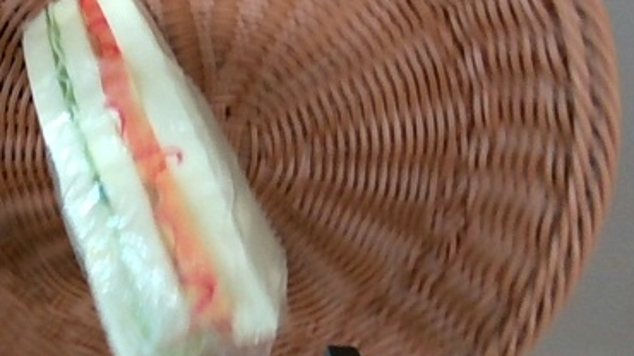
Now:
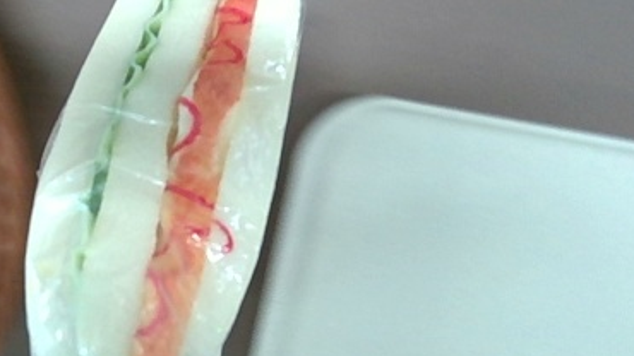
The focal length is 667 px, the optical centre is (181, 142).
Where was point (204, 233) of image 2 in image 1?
moved
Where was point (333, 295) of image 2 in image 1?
out of view
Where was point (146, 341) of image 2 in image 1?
moved
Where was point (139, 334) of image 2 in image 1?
moved
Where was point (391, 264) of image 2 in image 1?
out of view
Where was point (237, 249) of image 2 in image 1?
moved
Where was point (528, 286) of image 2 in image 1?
out of view
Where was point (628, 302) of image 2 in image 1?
out of view
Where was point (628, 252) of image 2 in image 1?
out of view
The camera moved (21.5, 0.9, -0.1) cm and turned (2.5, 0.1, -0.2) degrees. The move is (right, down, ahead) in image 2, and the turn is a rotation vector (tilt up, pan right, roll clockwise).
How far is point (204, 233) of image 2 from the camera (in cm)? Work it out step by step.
In image 1: it moved, so can't triangulate
Depth ≈ 13.5 cm
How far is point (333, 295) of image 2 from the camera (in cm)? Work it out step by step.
In image 1: out of view, so can't triangulate
Depth ≈ 30.6 cm
